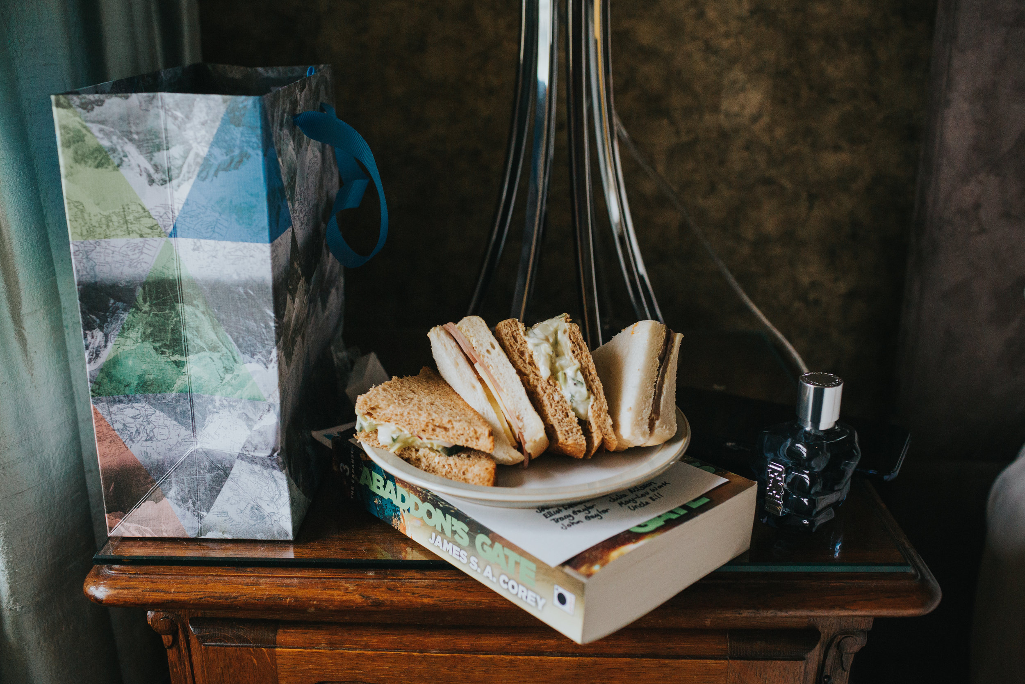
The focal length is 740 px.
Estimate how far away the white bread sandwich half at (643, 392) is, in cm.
47.9
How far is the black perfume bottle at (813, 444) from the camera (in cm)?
48.0
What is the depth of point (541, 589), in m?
0.41
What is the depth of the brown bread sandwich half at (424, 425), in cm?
44.8
